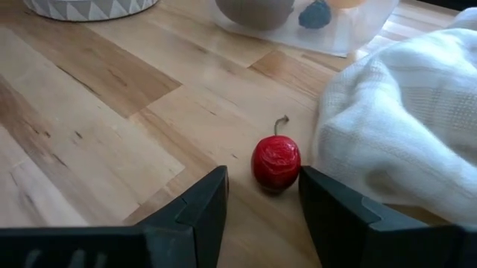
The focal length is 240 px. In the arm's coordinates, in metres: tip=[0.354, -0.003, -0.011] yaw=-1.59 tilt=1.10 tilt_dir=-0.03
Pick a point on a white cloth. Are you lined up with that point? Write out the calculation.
White cloth: at (403, 112)
Spot straight below the gripper: (266, 175)
Error right in the picture ≈ 0.049 m
Error up in the picture ≈ 0.007 m
Picture right, in the arm's axes = (cos(yaw), sin(yaw)) = (cos(-1.59), sin(-1.59)) = (-0.019, -1.000)
Picture up, in the arm's axes = (-sin(yaw), cos(yaw)) = (1.000, -0.019)
Move = error right * picture right + error up * picture up = 0.049 * (-0.019, -1.000) + 0.007 * (1.000, -0.019) = (0.006, -0.049) m
Goal = tip + move = (0.354, -0.003) + (0.006, -0.049) = (0.360, -0.052) m
Distance to move = sqrt(0.006^2 + (-0.049)^2) = 0.049 m
Lined up (within 0.02 m)? 0.049 >= 0.02, so no
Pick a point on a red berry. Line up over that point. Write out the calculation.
Red berry: at (276, 161)
Spot straight below the gripper: (266, 175)
Error right in the picture ≈ 0.003 m
Error up in the picture ≈ -0.001 m
Picture right, in the arm's axes = (cos(yaw), sin(yaw)) = (cos(-1.59), sin(-1.59)) = (-0.019, -1.000)
Picture up, in the arm's axes = (-sin(yaw), cos(yaw)) = (1.000, -0.019)
Move = error right * picture right + error up * picture up = 0.003 * (-0.019, -1.000) + (-0.001) * (1.000, -0.019) = (-0.001, -0.003) m
Goal = tip + move = (0.354, -0.003) + (-0.001, -0.003) = (0.353, -0.006) m
Distance to move = sqrt((-0.001)^2 + (-0.003)^2) = 0.003 m
Lined up before the move (within 0.02 m)? 0.003 < 0.02, so yes
